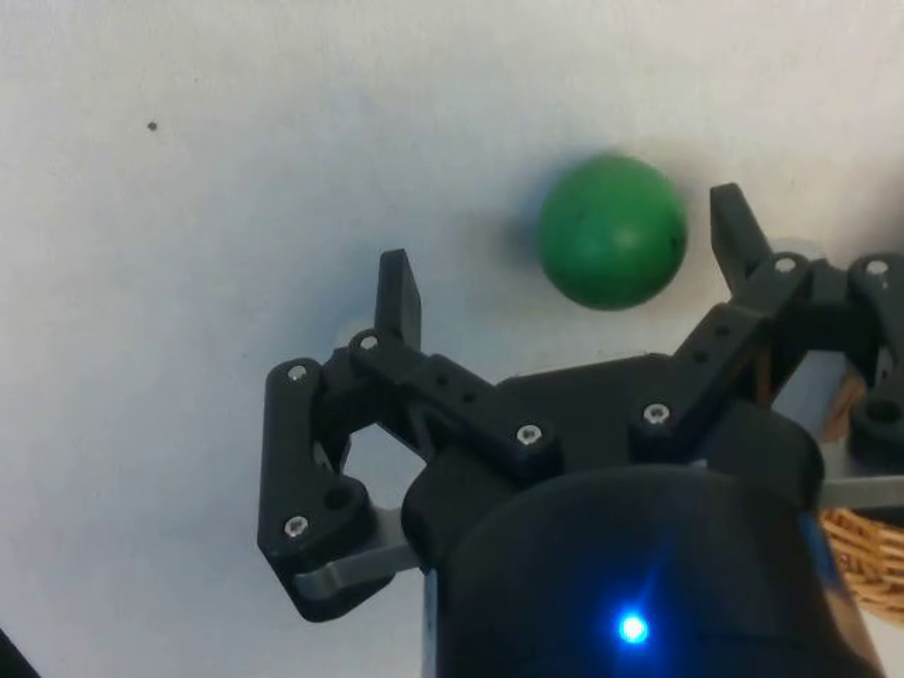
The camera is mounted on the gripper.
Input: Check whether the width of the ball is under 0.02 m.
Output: No
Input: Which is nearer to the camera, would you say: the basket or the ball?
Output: ball
